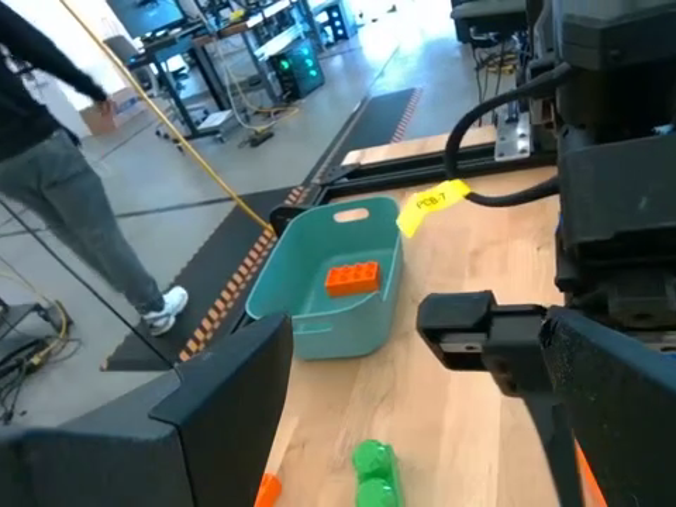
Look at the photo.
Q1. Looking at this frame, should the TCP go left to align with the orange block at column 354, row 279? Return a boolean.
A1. true

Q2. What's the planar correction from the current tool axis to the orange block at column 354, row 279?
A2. left: 3.7 centimetres and down: 15.7 centimetres

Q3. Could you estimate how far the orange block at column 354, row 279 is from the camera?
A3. 55.1 centimetres

